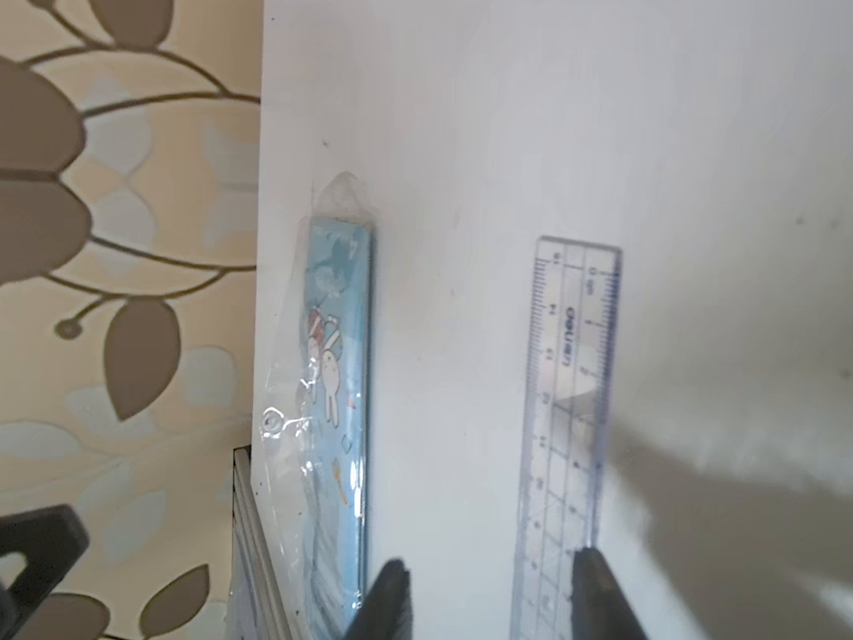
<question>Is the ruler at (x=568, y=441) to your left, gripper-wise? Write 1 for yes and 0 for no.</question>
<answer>0</answer>
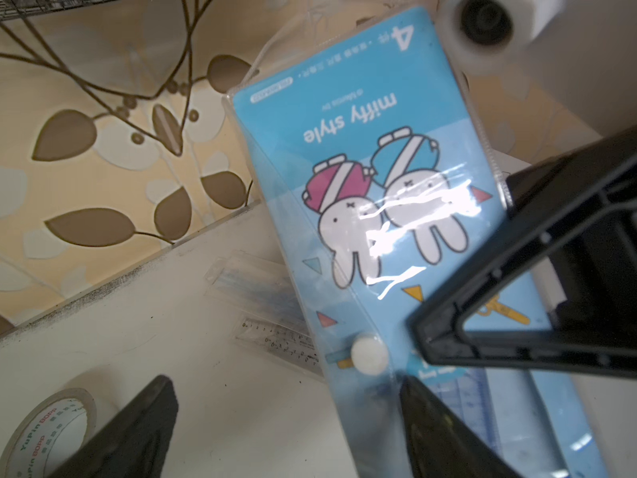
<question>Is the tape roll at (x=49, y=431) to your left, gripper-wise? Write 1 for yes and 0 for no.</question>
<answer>1</answer>
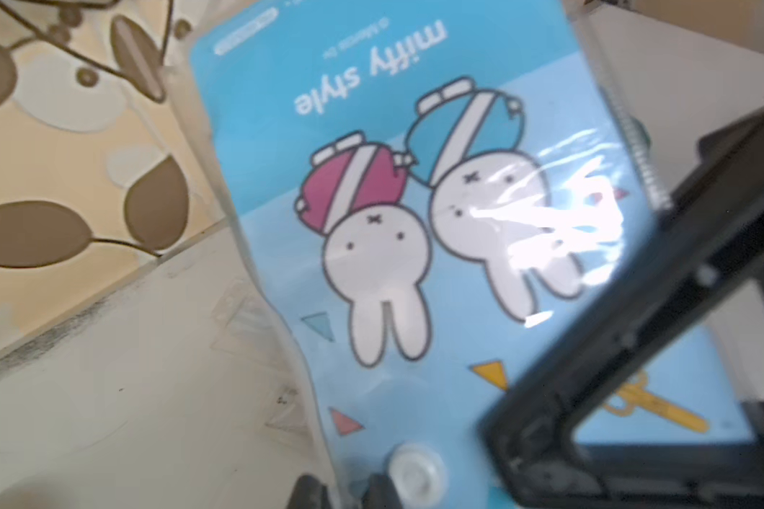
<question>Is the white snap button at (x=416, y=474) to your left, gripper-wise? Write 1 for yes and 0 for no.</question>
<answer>0</answer>
